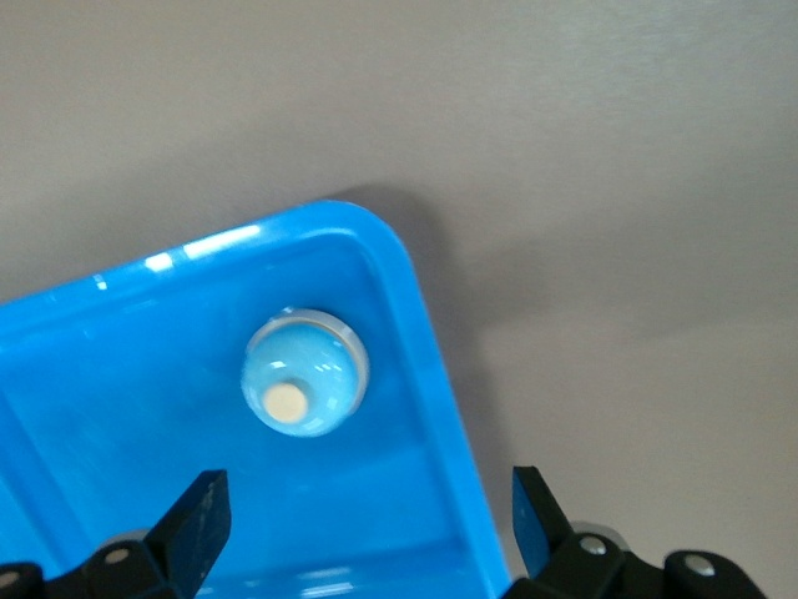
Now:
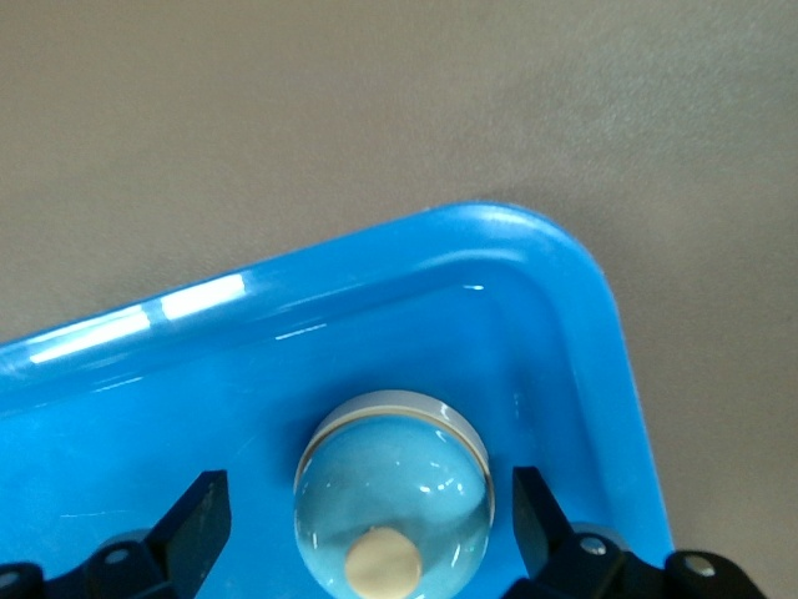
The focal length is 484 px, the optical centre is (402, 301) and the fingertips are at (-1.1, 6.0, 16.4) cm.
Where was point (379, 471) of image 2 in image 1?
[289, 353]
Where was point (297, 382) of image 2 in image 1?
[248, 303]
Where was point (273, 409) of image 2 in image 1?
[235, 321]
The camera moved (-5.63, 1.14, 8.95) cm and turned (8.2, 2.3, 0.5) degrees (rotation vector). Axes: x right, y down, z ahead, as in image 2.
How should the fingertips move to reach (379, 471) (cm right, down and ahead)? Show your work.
Match in image 1: (289, 353)
Lens distortion: small
Without the rotation = (289, 353) rotated by (-8.2, -2.3, -0.5) degrees = (266, 427)
Parallax in x = 266 - 379 = -113 px
Pixels from centre = 266 - 402 = -136 px
Depth = (focal length * move right - pixels from centre * move ahead) / parallax = (484 * (-5.63) - (-136) * 8.95) / (-113) = (-2724.92 - (-1217.2)) / (-113) = -1507.72 / (-113) = 13.3 cm
Right of the camera = (x - centre x) * depth / focal length = (379 - 402) * 13.3 / 484 = -0.6 cm
Down from the camera = (y - centre y) * depth / focal length = (471 - 301) * 13.3 / 484 = 4.7 cm
From the fingertips = (right, down, depth) - fingertips = (-0.6, 4.7, 13.3) - (-1.1, 6.0, 16.4) = (0.5, -1.3, -3.1) cm
If I closed now, would that point be between the fingertips? maybe
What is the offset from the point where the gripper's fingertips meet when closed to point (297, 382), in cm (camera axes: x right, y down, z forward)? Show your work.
Match in image 1: (248, 303)
Lens distortion: small
Without the rotation = (248, 303) rotated by (-8.2, -2.3, -0.5) degrees = (225, 375)
Parallax in x = 225 - 297 = -72 px
Pixels from centre = 225 - 402 = -177 px
Depth = (focal length * move right - pixels from centre * move ahead) / parallax = (484 * (-5.63) - (-177) * 8.95) / (-72) = (-2724.92 - (-1584.15)) / (-72) = -1140.77 / (-72) = 15.8 cm
Right of the camera = (x - centre x) * depth / focal length = (297 - 402) * 15.8 / 484 = -3.4 cm
Down from the camera = (y - centre y) * depth / focal length = (382 - 301) * 15.8 / 484 = 2.6 cm
From the fingertips = (right, down, depth) - fingertips = (-3.4, 2.6, 15.8) - (-1.1, 6.0, 16.4) = (-2.3, -3.4, -0.6) cm
If I closed now, would that point be between the fingertips? no
